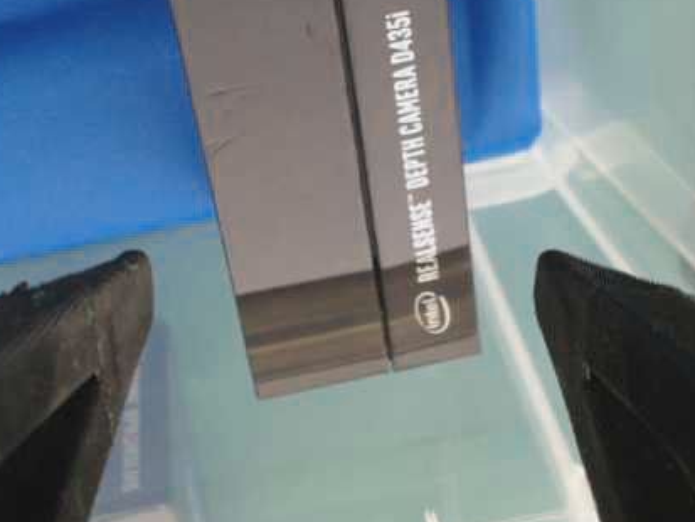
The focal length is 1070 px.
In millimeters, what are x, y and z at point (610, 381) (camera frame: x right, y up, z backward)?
(32, -15, -133)

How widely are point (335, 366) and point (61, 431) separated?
105 mm

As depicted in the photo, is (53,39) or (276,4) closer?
(276,4)

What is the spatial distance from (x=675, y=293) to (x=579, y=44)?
0.561 ft

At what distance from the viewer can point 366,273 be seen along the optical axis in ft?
0.750

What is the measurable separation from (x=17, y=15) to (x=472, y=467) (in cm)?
16.7

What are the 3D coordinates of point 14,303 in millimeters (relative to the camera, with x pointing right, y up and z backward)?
(-42, -5, -134)

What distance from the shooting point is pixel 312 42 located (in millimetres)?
201

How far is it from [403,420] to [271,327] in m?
0.040

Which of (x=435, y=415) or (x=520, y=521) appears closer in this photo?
(x=520, y=521)

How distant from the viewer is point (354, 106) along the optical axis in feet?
0.691

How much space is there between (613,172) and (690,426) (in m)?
0.191

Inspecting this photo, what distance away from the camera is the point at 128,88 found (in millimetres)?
295

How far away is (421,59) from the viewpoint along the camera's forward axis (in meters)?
0.207

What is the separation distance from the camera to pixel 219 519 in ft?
0.744

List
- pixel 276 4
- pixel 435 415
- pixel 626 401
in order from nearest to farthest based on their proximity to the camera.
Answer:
pixel 626 401 → pixel 276 4 → pixel 435 415

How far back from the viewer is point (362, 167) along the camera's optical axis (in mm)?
219

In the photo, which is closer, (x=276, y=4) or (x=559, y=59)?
(x=276, y=4)

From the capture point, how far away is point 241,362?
0.887ft

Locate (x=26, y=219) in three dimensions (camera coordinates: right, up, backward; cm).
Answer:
(-9.3, 1.2, -30.8)

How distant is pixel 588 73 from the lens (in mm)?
293

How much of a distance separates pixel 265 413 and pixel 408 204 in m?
0.065

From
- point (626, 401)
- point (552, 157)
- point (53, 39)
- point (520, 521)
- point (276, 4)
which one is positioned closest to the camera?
point (626, 401)
